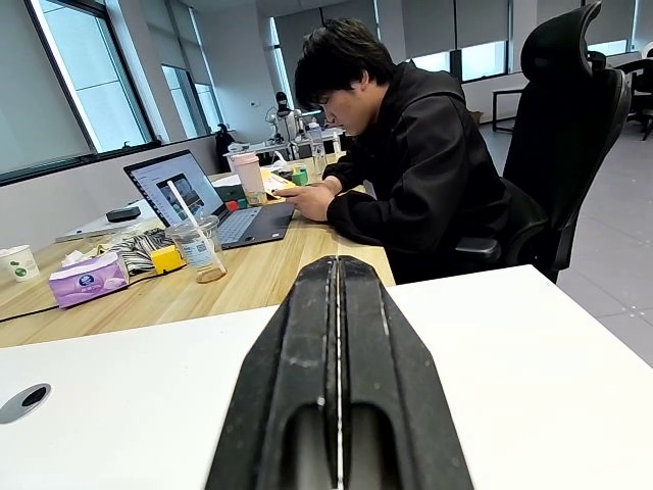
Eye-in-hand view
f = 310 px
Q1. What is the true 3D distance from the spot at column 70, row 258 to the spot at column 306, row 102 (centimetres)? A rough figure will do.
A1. approx. 78 cm

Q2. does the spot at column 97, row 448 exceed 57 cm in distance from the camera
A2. nope

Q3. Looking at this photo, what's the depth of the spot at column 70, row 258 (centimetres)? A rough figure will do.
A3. approx. 86 cm

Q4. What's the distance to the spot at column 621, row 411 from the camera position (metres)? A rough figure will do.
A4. approx. 0.25 m

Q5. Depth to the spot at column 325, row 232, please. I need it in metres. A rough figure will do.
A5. approx. 0.79 m

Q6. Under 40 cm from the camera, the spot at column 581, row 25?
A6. nope

